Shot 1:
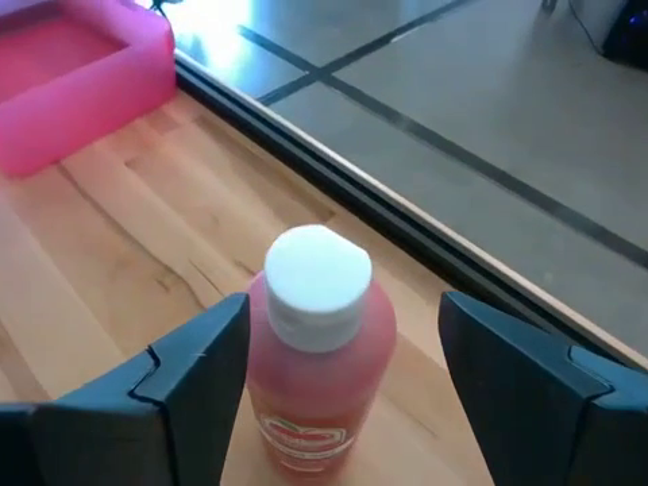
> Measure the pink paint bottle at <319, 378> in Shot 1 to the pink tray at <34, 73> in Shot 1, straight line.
0.48 m
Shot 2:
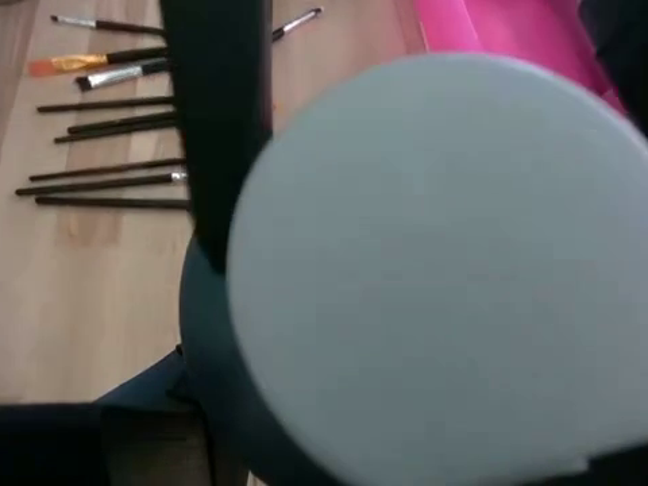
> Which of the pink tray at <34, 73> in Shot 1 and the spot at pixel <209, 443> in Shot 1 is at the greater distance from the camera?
the pink tray at <34, 73> in Shot 1
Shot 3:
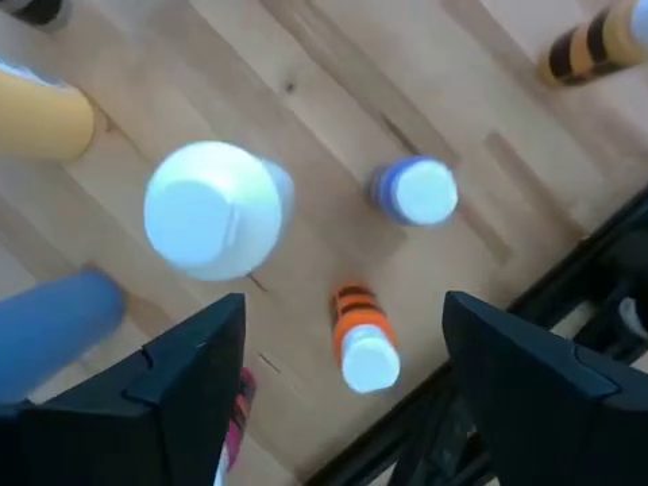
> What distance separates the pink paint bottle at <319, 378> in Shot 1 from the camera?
0.12 m
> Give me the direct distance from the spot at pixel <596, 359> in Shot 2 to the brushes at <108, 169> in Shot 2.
0.33 m
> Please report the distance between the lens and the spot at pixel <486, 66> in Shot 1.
2.05 m
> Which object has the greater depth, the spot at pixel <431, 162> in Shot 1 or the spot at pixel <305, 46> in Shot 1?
the spot at pixel <305, 46> in Shot 1
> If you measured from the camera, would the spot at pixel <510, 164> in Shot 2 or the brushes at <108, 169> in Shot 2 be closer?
the spot at pixel <510, 164> in Shot 2
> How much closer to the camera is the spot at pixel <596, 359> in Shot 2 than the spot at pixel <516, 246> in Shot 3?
0.24 m
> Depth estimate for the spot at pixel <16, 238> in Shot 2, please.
0.28 m
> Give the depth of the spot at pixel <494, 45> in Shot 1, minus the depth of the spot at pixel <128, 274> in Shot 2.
1.88 m
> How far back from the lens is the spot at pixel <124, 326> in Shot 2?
0.28 m
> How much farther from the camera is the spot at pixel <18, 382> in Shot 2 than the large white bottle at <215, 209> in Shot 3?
0.12 m
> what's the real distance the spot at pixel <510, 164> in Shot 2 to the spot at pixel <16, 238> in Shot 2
0.32 m
